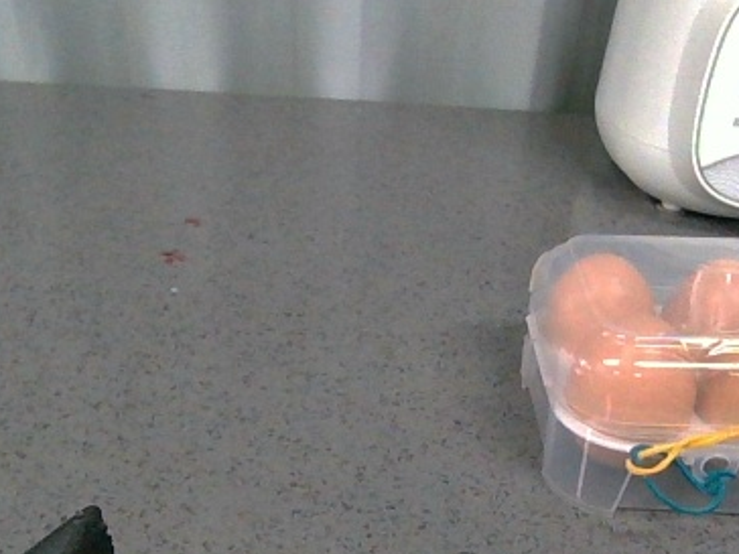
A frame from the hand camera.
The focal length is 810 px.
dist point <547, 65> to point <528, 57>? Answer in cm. Approx. 1.7 centimetres
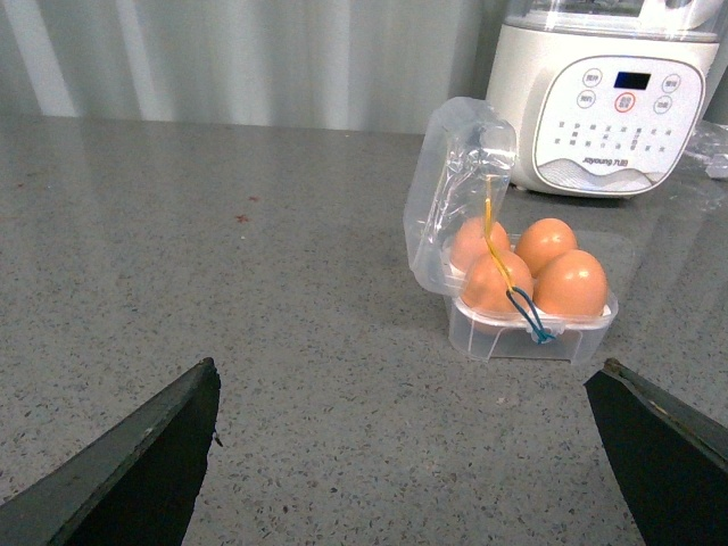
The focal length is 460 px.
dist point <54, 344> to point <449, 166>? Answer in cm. Approx. 25.2 centimetres
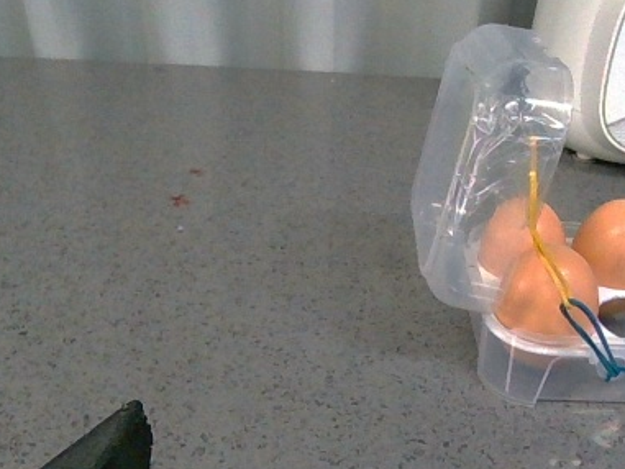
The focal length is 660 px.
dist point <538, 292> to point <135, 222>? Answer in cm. Approx. 25.9 centimetres
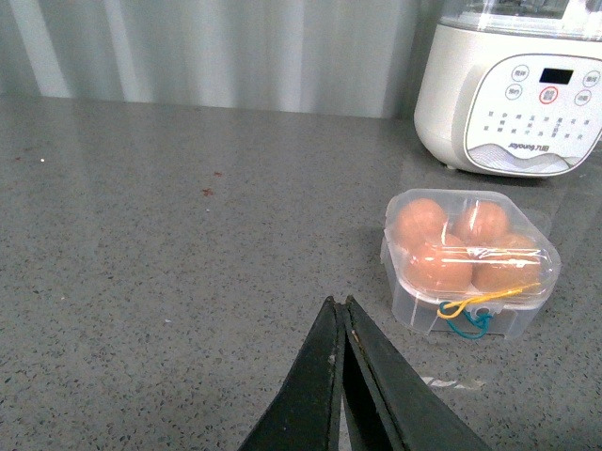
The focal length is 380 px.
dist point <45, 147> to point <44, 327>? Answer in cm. Approx. 36.2 centimetres
